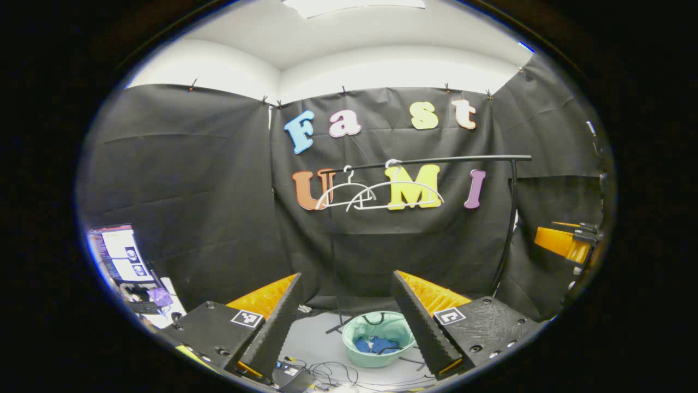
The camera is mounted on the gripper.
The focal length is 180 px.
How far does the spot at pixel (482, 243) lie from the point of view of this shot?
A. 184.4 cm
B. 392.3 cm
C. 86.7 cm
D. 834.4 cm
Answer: C
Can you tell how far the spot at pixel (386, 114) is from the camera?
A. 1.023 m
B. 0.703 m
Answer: A
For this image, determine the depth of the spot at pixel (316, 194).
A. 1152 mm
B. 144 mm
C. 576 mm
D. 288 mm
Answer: A
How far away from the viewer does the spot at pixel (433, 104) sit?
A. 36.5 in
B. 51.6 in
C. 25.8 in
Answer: A
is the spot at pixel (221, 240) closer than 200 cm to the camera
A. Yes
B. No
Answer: A
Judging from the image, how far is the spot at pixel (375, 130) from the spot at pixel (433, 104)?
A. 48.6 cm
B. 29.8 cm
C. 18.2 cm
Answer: A
